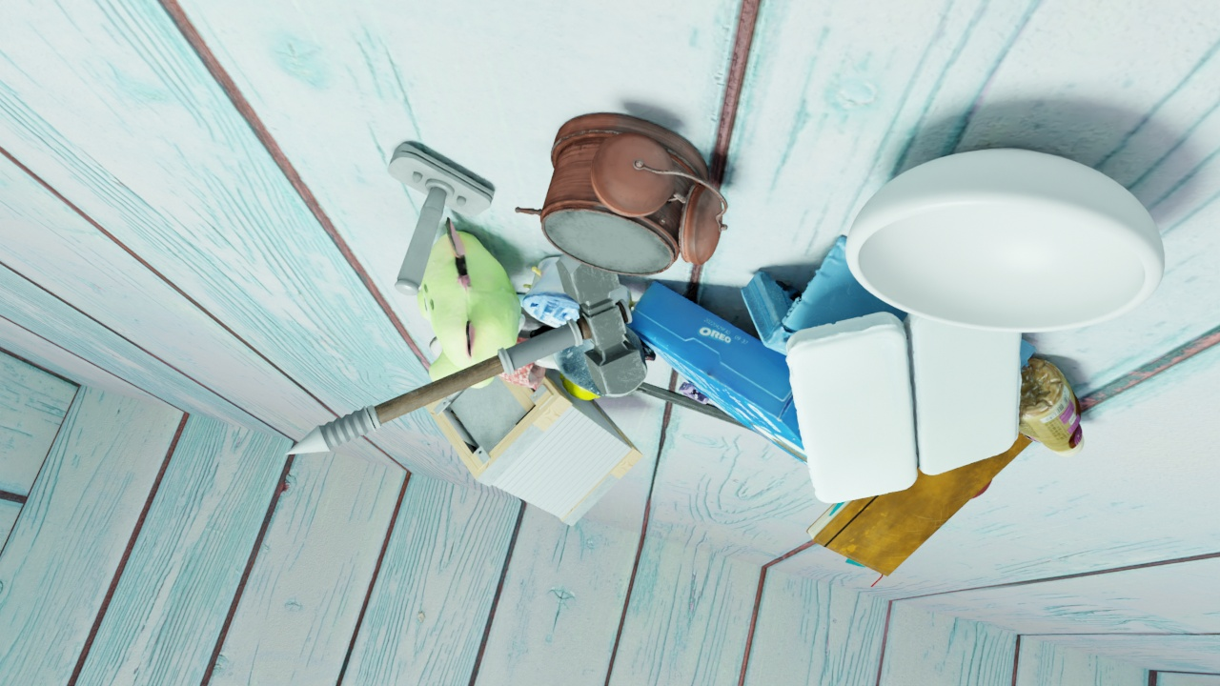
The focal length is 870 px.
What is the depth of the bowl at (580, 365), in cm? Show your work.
Opposite edges: (570, 382), (650, 351)
Physical size across the view ≈ 9.6 cm
Apparent size = √((650 - 570)² + (382 - 351)²) = 86 px
Distance from the camera = focal length × physical size / apparent size = 870 × 9.6 / 86 = 97.1 cm
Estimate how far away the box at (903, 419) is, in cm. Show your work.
Opposite edges: (795, 407), (1018, 407)
Physical size across the view ≈ 18.4 cm
Apparent size = 1018 - 795 = 223 px
Distance from the camera = focal length × physical size / apparent size = 870 × 18.4 / 223 = 71.8 cm
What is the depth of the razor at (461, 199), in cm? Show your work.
Opposite edges: (412, 140), (412, 295)
Physical size across the view ≈ 12.7 cm
Apparent size = 295 - 140 = 155 px
Distance from the camera = focal length × physical size / apparent size = 870 × 12.7 / 155 = 71.3 cm
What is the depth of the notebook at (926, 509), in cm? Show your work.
Opposite edges: (809, 528), (1028, 445)
Physical size across the view ≈ 24.3 cm
Apparent size = √((1028 - 809)² + (528 - 445)²) = 234 px
Distance from the camera = focal length × physical size / apparent size = 870 × 24.3 / 234 = 90.3 cm
